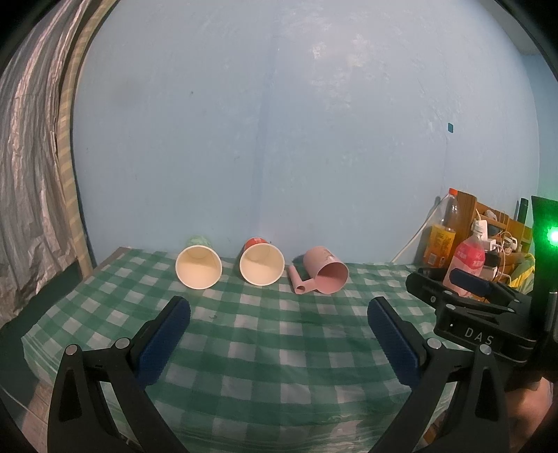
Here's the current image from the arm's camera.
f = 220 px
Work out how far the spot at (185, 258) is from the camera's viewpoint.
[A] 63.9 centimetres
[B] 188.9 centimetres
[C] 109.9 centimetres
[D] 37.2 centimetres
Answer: D
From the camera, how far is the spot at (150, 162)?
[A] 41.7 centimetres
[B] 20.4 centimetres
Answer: A
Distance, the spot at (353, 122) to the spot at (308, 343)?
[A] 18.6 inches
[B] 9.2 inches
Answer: A
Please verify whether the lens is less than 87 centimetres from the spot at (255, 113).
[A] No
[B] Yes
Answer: B
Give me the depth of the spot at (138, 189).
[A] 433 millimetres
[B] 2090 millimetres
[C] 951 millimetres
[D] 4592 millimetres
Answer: A
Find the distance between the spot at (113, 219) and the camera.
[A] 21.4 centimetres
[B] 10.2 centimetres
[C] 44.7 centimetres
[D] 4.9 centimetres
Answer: C
